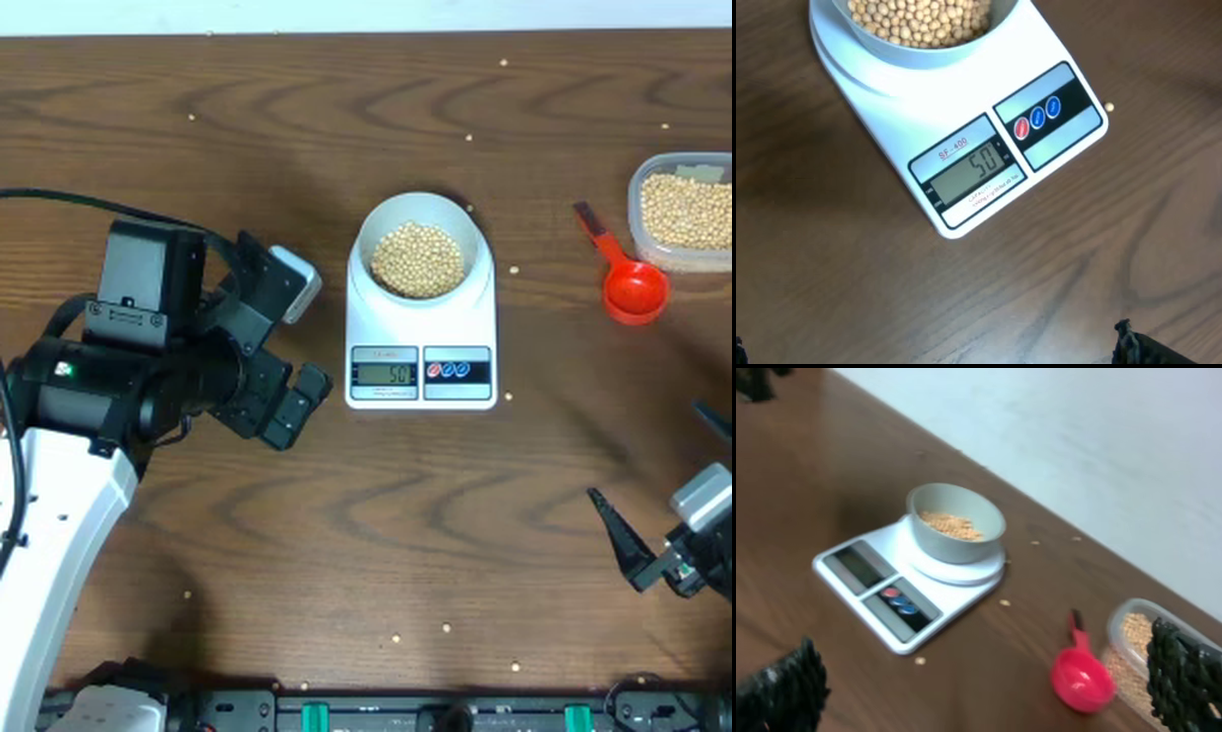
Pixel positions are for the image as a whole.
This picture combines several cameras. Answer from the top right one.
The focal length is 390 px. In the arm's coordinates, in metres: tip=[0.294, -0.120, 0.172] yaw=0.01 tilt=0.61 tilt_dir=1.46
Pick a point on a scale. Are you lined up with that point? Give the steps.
Scale: pixel (967, 142)
Going straight down, the gripper lands at: (907, 304)
Gap right in the picture ≈ 0.038 m
Gap up in the picture ≈ 0.110 m
Picture right, in the arm's axes = (cos(yaw), sin(yaw)) = (cos(0.01), sin(0.01)) = (1.000, 0.010)
Picture up, in the arm's axes = (-sin(yaw), cos(yaw)) = (-0.010, 1.000)
Move = gap right × picture right + gap up × picture up = 0.038 × (1.000, 0.010) + 0.110 × (-0.010, 1.000) = (0.037, 0.110) m
Target = tip + move = (0.294, -0.120) + (0.037, 0.110) = (0.331, -0.010) m
Length of the move = √(0.037² + 0.110²) = 0.116 m
Lined up (within 0.02 m)? 0.116 ≥ 0.02, so no
